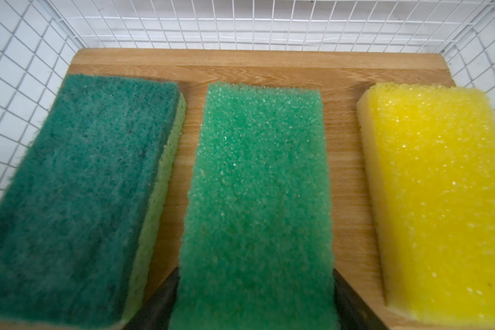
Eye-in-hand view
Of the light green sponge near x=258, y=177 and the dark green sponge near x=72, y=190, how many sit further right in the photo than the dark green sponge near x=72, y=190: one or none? One
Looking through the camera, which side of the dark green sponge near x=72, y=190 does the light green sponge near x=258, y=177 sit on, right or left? Right
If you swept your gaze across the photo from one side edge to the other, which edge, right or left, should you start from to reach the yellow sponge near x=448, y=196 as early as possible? Right
